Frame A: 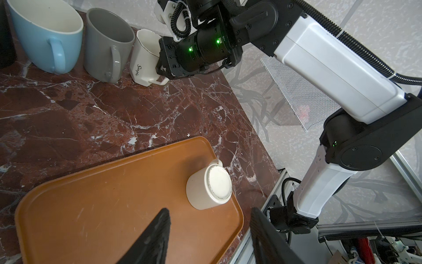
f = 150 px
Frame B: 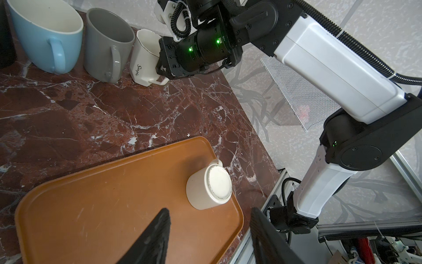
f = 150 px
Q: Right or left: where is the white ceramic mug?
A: Left
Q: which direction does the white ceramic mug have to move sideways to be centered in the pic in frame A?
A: Right
